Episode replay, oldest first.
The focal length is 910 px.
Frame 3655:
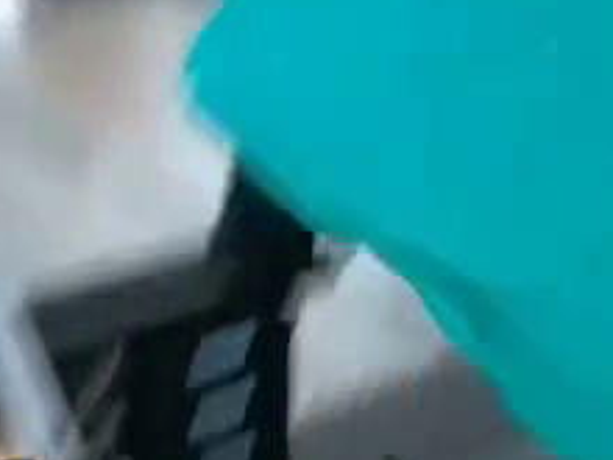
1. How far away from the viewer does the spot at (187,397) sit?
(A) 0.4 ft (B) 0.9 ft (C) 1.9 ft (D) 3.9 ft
C
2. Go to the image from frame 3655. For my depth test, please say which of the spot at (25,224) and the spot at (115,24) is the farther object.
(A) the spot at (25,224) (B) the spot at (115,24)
B
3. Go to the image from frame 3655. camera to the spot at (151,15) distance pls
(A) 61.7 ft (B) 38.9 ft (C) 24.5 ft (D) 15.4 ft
D
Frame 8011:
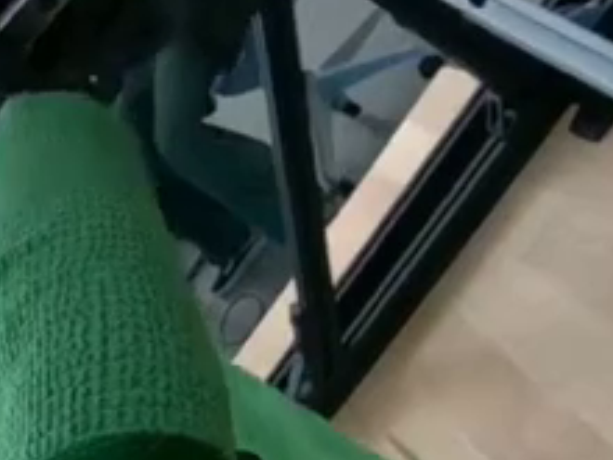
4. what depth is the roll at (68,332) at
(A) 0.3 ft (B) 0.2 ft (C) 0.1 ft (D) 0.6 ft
A
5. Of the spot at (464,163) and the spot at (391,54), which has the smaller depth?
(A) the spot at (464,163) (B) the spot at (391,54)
A
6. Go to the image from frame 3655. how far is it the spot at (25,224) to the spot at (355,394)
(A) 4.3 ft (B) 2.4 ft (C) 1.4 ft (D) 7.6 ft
A
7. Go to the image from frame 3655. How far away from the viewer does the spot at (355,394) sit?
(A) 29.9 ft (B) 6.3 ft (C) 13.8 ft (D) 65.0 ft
B
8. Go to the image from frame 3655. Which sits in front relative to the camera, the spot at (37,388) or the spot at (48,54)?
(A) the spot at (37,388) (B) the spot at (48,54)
A
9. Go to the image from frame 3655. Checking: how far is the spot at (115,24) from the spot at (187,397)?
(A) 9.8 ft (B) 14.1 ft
B
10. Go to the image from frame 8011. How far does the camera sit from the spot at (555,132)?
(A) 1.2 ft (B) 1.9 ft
B
